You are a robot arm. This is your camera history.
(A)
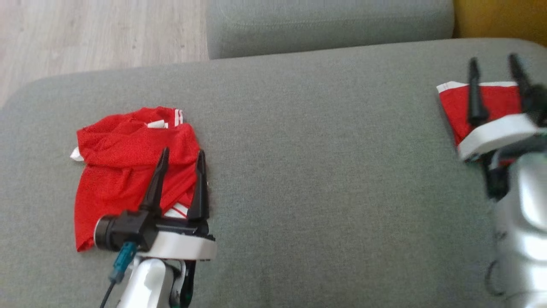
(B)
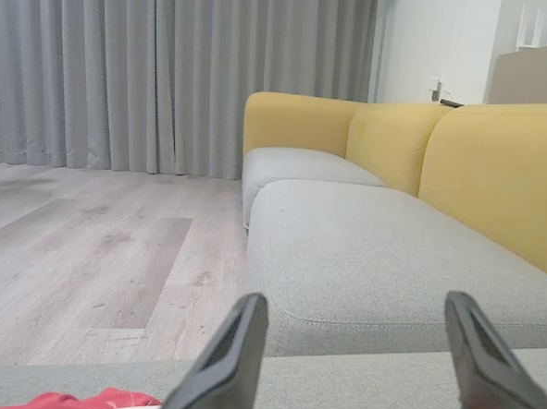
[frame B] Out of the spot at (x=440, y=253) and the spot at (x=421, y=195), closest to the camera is the spot at (x=440, y=253).
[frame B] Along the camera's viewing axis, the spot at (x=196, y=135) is 3.55 m out.
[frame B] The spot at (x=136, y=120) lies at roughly 3.50 m from the camera.
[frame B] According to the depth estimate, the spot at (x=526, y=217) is 0.95 m from the camera.
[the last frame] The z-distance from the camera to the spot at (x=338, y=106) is 2.76 m.
